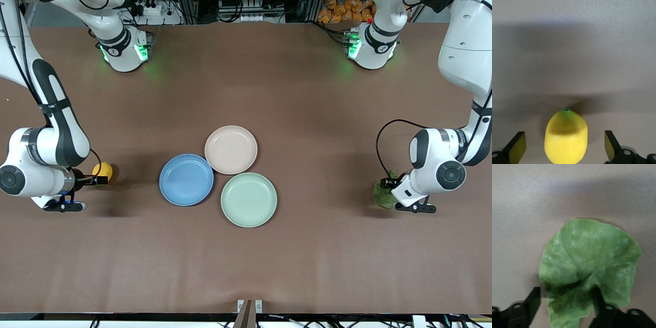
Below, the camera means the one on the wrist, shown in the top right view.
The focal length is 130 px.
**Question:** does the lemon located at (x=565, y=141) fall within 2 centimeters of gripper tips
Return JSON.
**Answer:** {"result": true}

